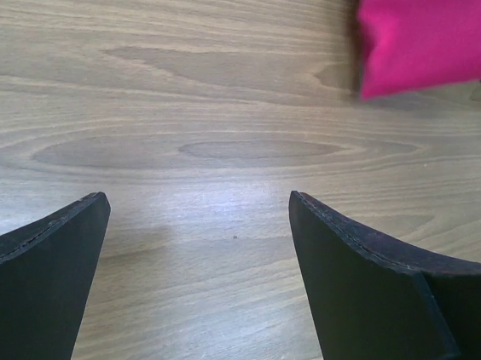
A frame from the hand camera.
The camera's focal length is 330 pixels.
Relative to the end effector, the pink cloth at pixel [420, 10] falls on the right.
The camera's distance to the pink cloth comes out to 27.5 cm.
